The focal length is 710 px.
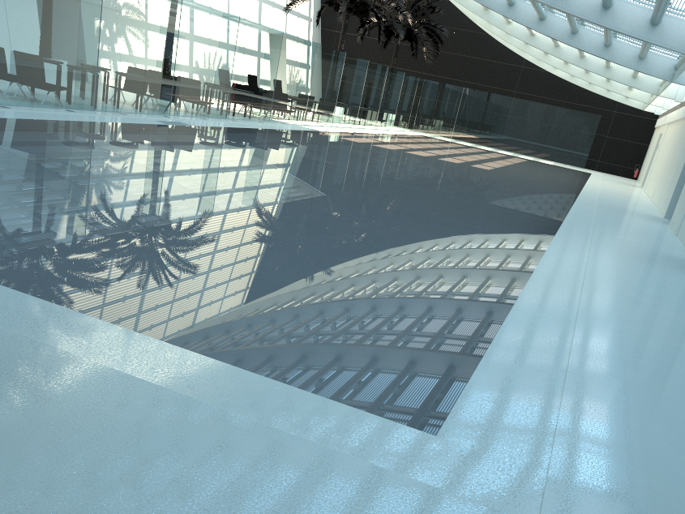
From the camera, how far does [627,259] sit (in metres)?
10.5

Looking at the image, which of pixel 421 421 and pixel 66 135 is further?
pixel 66 135

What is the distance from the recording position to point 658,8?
1284 centimetres

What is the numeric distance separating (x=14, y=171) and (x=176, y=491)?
6.28 metres

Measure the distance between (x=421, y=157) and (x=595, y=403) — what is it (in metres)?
18.6

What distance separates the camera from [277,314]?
15.9 feet

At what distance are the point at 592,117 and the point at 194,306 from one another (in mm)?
35788

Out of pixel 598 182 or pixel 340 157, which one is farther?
pixel 598 182

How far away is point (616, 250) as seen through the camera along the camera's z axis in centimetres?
1105

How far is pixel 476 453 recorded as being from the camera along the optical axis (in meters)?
3.37

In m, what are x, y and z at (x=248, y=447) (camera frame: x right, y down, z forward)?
(-0.40, 0.81, 2.91)

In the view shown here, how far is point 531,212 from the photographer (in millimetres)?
14217

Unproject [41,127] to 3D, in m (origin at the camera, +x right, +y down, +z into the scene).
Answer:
(-4.77, -2.02, 11.51)

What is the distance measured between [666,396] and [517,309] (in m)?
1.82

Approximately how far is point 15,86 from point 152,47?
4.21m

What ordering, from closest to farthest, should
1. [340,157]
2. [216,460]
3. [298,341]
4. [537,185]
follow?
[216,460], [298,341], [340,157], [537,185]

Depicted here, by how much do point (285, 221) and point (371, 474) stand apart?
215 inches

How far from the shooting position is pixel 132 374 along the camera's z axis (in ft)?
11.2

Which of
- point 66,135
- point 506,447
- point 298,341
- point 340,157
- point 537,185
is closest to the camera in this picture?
point 506,447

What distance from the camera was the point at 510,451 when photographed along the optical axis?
3465mm

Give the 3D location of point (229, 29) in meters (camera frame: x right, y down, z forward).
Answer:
(-2.98, -5.89, 19.64)

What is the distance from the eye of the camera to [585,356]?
5261 millimetres

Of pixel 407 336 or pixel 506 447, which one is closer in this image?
pixel 506 447
